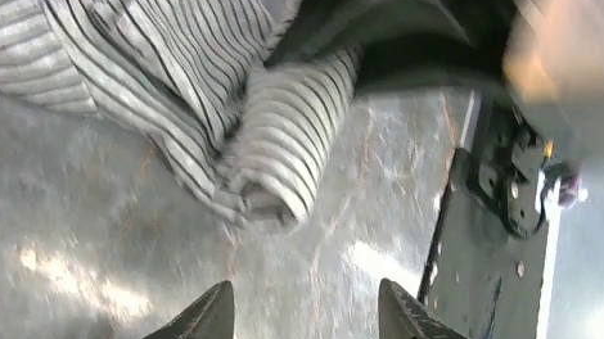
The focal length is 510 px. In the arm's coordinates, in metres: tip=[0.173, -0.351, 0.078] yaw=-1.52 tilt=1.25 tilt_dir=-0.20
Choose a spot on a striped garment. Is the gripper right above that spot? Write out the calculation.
Striped garment: at (138, 27)
Where the gripper would land: (205, 318)
Gap right in the picture ≈ -0.045 m
Gap up in the picture ≈ 0.102 m
Picture right, in the arm's axes = (cos(yaw), sin(yaw)) = (cos(-1.52), sin(-1.52)) = (0.051, -0.999)
Picture up, in the arm's axes = (-sin(yaw), cos(yaw)) = (0.999, 0.051)
Move = gap right * picture right + gap up * picture up = -0.045 * (0.051, -0.999) + 0.102 * (0.999, 0.051) = (0.100, 0.050) m
Target = tip + move = (0.173, -0.351) + (0.100, 0.050) = (0.273, -0.301) m
Length of the move = sqrt(0.100^2 + 0.050^2) = 0.112 m
Lined up (within 0.02 m)? 0.112 >= 0.02, so no
